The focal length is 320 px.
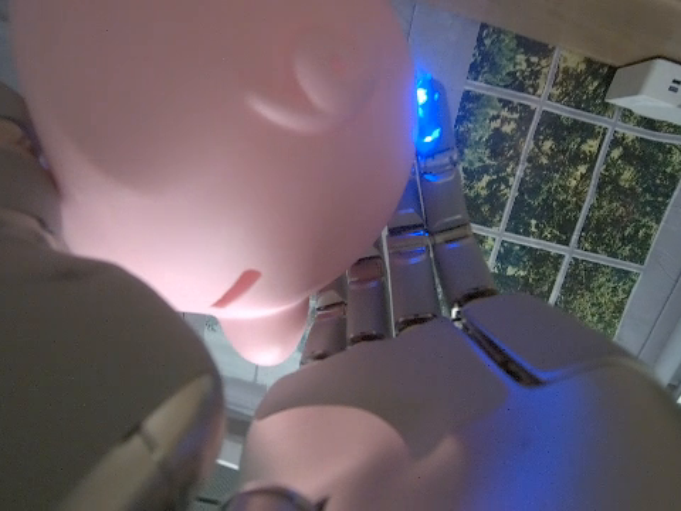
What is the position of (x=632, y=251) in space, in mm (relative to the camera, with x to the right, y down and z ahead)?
(534, -6, 564)

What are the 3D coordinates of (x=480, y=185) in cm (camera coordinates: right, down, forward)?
(24.3, -11.1, 54.5)

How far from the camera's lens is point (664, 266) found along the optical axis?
555mm

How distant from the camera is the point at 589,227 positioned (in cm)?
55.8

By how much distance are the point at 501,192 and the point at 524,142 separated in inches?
3.18

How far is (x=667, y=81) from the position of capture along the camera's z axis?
1.415ft

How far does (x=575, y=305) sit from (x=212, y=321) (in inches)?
27.85

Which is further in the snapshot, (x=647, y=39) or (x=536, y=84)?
(x=536, y=84)

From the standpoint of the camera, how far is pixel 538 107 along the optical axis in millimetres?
516

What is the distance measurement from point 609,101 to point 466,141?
23.1cm

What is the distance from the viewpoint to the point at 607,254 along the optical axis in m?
0.567

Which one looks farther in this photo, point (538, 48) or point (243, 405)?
point (243, 405)

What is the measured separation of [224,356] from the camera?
0.663 m

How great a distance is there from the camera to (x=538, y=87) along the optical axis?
1.671 feet

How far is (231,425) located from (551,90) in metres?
0.849

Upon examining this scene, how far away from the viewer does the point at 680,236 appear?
1.768 feet

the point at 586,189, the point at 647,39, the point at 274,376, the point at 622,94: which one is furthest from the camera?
the point at 274,376

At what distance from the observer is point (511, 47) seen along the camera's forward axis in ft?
1.628

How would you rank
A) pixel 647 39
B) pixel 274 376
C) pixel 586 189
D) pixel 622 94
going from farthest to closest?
pixel 274 376 > pixel 586 189 > pixel 622 94 > pixel 647 39

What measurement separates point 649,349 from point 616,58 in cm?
48.9

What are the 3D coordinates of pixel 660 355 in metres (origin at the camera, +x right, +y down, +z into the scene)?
(0.616, 0.177, 0.588)

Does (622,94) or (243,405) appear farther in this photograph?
(243,405)

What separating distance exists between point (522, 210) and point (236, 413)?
68.9 cm
